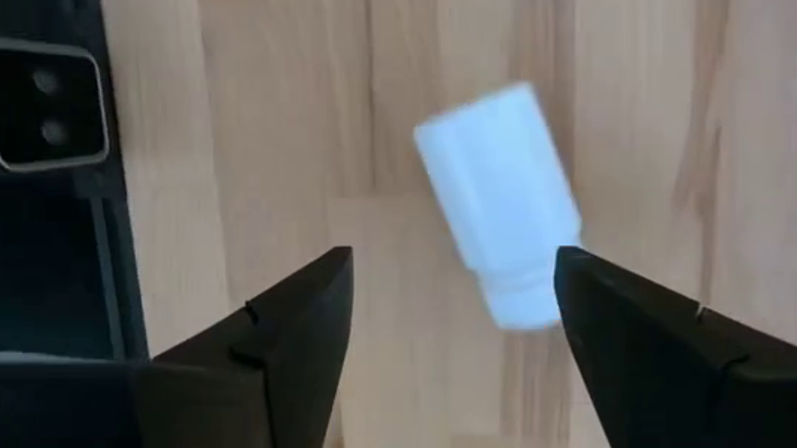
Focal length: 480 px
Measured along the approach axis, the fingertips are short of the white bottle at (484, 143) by 63 millimeters.
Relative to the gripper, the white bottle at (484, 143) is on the right.
